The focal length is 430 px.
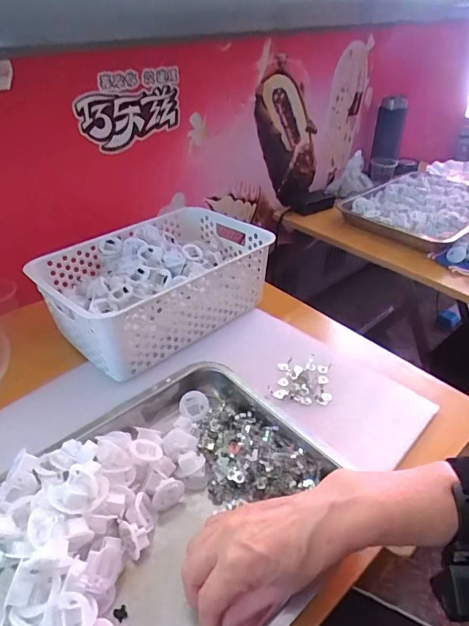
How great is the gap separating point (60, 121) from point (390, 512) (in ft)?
2.144

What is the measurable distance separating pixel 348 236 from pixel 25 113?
0.610 metres

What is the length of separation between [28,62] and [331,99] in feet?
2.106

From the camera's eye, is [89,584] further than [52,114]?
No

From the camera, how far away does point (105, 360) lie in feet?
1.839

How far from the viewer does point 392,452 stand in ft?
1.576

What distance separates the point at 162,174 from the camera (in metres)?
0.789

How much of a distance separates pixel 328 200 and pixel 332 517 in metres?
0.790

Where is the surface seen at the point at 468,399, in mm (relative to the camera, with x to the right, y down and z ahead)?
(303, 112, 557)

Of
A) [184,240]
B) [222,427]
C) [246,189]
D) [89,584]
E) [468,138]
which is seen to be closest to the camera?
[89,584]

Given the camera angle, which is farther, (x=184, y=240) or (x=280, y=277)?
(x=280, y=277)

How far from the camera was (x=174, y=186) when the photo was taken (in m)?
0.820

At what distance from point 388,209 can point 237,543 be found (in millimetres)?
773

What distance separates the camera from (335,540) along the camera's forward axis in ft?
1.042

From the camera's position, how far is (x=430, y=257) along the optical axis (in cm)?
81.7

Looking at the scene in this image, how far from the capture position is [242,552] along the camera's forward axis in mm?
311

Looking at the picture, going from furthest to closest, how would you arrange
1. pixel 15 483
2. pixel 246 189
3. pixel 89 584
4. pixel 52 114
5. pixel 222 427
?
pixel 246 189, pixel 52 114, pixel 222 427, pixel 15 483, pixel 89 584

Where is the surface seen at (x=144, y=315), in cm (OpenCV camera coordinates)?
(-11.7, 0.3, 55.7)

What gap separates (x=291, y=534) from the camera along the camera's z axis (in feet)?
1.047

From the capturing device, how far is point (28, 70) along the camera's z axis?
0.579 meters

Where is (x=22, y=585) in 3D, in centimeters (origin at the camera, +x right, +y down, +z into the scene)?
(-16.2, 20.8, 32.9)

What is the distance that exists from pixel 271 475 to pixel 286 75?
2.529ft

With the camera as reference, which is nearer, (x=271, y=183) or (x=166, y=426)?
(x=166, y=426)
